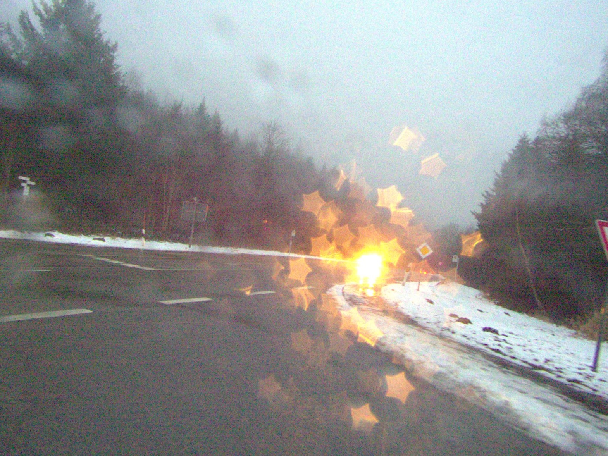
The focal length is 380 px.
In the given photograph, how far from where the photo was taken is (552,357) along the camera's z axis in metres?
6.94

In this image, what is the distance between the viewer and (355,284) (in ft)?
52.6

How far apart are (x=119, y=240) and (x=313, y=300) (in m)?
18.6

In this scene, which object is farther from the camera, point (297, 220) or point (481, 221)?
point (297, 220)

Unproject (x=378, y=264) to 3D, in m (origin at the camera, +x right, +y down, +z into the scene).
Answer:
(8.78, 4.12, 45.38)

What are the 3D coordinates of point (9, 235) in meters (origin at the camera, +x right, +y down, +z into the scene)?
(-13.91, 0.33, 17.58)

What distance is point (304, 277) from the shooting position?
1689 cm

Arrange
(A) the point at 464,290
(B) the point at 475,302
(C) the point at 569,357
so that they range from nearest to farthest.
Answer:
(C) the point at 569,357
(B) the point at 475,302
(A) the point at 464,290

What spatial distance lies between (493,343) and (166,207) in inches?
1167

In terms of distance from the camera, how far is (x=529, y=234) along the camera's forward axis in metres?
26.5

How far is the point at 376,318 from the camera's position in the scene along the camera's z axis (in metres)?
8.28

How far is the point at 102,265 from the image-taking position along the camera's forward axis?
11166 mm

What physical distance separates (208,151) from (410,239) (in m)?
21.2

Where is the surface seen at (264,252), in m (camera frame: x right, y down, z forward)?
(-4.24, 2.55, 40.55)

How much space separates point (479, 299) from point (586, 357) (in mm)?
14940

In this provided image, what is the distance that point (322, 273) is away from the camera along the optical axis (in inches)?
854

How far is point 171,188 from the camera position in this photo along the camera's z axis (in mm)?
33098

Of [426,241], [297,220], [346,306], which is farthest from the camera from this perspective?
[297,220]

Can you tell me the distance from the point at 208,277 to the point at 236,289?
2.05 metres

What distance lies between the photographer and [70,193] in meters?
31.2

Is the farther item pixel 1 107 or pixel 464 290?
pixel 1 107

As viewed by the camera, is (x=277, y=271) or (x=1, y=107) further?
(x=1, y=107)

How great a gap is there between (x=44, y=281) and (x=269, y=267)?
13.3 meters
